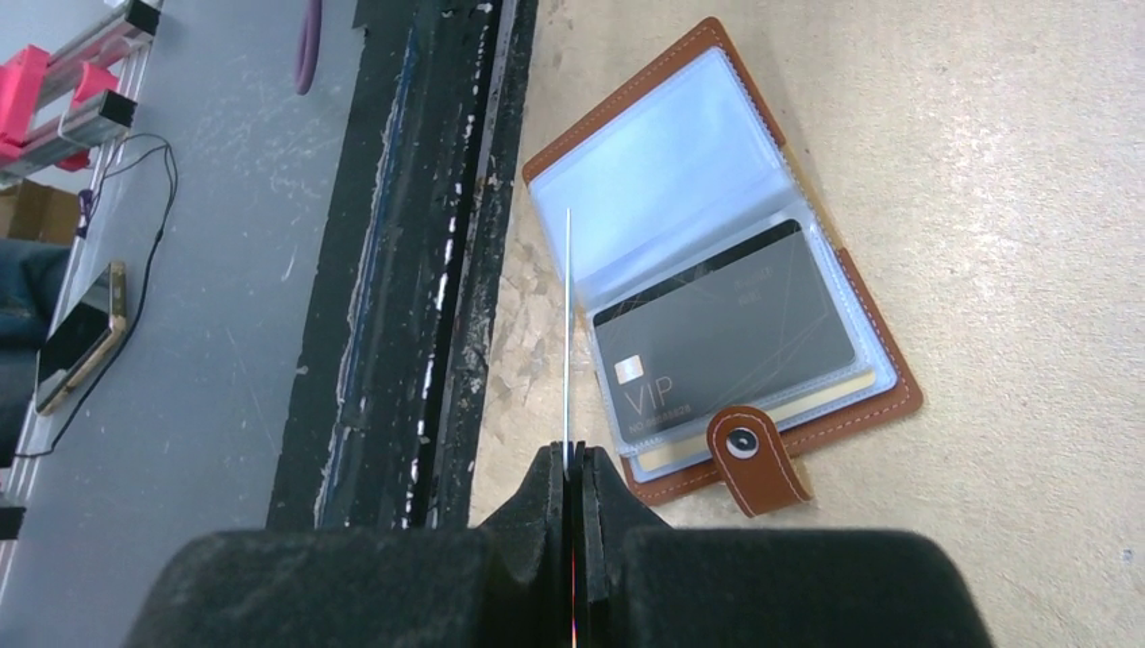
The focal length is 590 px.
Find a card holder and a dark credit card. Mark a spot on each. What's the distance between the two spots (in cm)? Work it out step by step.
Card holder: at (674, 174), depth ≈ 22.0 cm
Dark credit card: at (729, 334), depth ≈ 20.3 cm
Difference in the image plane ≈ 6.2 cm
Depth difference = 22.0 - 20.3 = 1.7 cm
Straight-line distance = √(difference in the image plane² + depth difference²) = √(6.2² + 1.7²) = 6.4 cm
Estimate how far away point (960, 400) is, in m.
0.17
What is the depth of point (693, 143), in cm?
21.6
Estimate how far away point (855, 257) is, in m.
0.20
